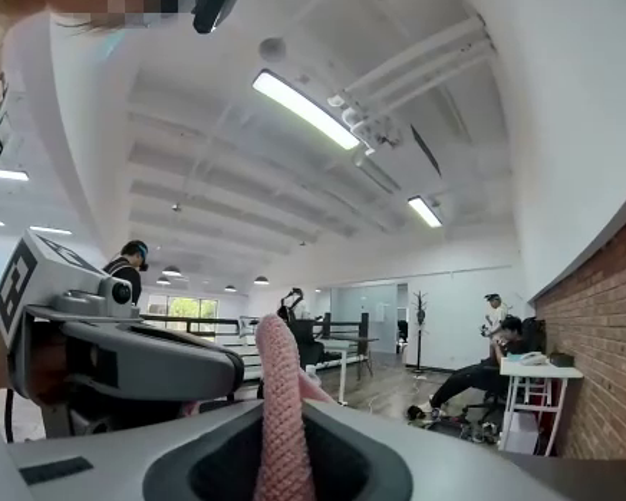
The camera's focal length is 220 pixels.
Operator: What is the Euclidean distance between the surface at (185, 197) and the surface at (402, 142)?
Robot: The distance is about 3.99 m.
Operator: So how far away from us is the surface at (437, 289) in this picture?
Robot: Looks like 4.76 m.
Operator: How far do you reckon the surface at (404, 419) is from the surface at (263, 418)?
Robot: Close to 3.04 m.
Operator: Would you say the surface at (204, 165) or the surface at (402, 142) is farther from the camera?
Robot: It would be the surface at (204, 165).
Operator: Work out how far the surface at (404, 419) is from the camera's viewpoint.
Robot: I'd say 2.07 m.
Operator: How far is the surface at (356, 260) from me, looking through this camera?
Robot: 6.00 m from the camera.
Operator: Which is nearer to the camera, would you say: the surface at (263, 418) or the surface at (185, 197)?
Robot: That's the surface at (263, 418).
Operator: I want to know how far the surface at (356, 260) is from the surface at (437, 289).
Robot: ~2.20 m
